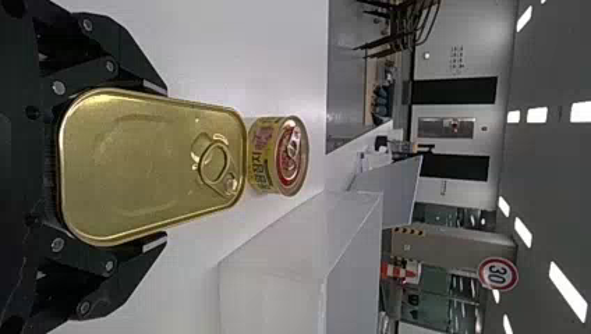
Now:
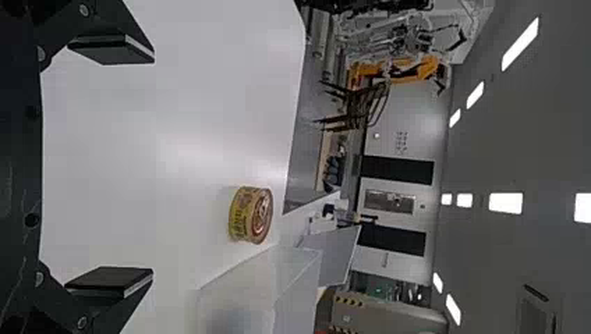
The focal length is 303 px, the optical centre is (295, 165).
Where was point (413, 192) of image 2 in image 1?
[472, 114]
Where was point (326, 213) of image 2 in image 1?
[379, 146]
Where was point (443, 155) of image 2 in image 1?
[509, 67]
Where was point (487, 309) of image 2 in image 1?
[565, 231]
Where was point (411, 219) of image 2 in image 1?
[472, 143]
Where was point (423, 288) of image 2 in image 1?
[486, 213]
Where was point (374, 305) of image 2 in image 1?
[435, 233]
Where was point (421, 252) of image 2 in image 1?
[484, 177]
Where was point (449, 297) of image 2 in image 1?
[517, 220]
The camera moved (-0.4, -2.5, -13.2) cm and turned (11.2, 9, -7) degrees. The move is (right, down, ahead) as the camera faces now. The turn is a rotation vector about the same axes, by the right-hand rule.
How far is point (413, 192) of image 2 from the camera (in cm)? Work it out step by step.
In image 1: (472, 114)
Lens distortion: small
With the camera's turn undone = (472, 114) rotated by (-11.2, -9, 7) degrees = (413, 193)
Disparity in y = 193 - 192 = 1 px, too small to triangulate
Depth ≈ 969.0 cm
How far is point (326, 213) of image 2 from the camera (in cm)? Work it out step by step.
In image 1: (379, 146)
Lens distortion: small
With the camera's turn undone = (379, 146) rotated by (-11.2, -9, 7) degrees = (328, 212)
Disparity in x = 328 - 326 = 2 px, too small to triangulate
Depth ≈ 172.2 cm
